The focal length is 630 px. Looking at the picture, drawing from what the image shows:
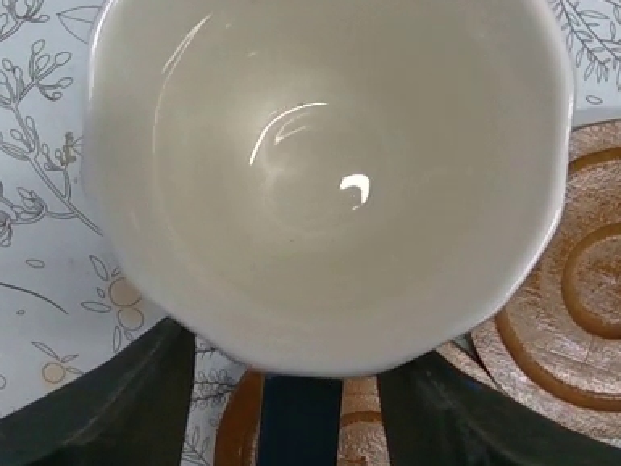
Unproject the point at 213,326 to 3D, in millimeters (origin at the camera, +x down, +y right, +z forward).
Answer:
(17, -17, 111)

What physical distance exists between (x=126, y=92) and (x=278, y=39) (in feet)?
0.102

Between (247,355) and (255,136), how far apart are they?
0.045 m

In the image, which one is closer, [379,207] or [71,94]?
[379,207]

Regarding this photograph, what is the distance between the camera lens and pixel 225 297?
116mm

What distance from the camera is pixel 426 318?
0.111 m

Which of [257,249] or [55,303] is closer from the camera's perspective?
[257,249]

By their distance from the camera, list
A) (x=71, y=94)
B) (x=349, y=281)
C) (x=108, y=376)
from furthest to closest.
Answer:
(x=71, y=94)
(x=349, y=281)
(x=108, y=376)

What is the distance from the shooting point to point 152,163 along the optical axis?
0.374ft

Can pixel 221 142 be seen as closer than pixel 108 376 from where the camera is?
No

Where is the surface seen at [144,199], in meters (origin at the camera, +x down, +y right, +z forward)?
(-0.006, -0.030, 0.112)

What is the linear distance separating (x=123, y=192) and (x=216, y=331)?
0.029m

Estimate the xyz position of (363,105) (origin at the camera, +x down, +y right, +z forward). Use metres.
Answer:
(-0.025, 0.011, 0.127)

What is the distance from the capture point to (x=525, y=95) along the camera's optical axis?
0.351ft

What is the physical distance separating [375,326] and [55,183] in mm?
158

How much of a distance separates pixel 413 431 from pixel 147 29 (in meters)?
0.082

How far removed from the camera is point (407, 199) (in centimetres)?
12.5

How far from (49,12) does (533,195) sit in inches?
7.39

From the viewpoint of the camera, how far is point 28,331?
0.231 meters

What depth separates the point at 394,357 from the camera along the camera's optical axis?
0.110 m

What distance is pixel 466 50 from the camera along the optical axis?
11.1cm

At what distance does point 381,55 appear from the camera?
12.0 centimetres

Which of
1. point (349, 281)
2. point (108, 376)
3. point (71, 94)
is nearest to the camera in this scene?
point (108, 376)
